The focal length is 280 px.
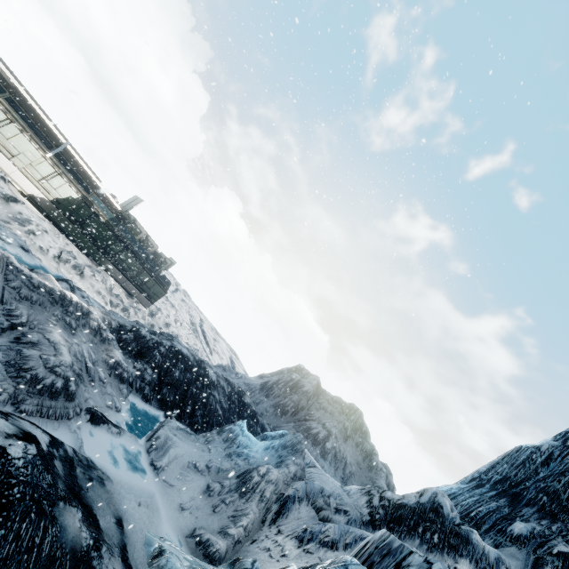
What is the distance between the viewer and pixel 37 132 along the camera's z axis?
25.8 meters

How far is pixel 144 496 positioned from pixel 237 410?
16.4 meters

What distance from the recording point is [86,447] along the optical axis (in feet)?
27.7

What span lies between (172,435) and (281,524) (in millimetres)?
5691

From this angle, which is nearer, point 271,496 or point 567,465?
point 271,496

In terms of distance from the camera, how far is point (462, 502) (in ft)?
51.9

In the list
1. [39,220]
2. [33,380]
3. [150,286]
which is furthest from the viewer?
[150,286]

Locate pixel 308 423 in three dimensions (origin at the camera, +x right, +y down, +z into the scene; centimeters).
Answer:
(247, 1458, 2981)

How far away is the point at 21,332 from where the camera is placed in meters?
8.59

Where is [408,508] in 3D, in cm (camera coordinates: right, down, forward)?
(510, 923, 1170)

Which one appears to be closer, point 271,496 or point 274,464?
point 271,496

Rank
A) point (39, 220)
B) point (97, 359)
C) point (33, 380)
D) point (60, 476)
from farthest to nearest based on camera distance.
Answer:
point (39, 220)
point (97, 359)
point (33, 380)
point (60, 476)

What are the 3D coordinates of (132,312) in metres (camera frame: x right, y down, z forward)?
(-12.87, 2.38, 24.16)

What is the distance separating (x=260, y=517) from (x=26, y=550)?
812cm

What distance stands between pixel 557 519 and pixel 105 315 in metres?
24.5

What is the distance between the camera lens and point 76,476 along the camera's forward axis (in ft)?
21.4

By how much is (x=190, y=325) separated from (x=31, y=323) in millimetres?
37859

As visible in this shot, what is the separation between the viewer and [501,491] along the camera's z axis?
16.0 m

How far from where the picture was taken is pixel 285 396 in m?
34.9

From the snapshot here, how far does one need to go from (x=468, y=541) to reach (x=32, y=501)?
50.6 feet

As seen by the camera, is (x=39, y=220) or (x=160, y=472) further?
(x=39, y=220)

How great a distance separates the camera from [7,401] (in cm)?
691

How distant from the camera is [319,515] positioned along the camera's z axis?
1072 cm
